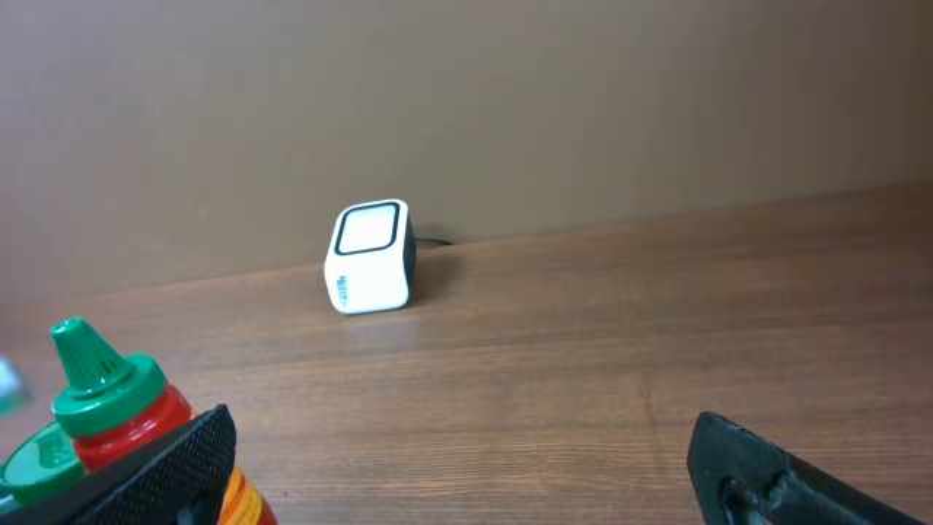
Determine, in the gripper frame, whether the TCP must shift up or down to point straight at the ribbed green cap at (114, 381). down
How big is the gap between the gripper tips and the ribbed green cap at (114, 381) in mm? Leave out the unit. 168
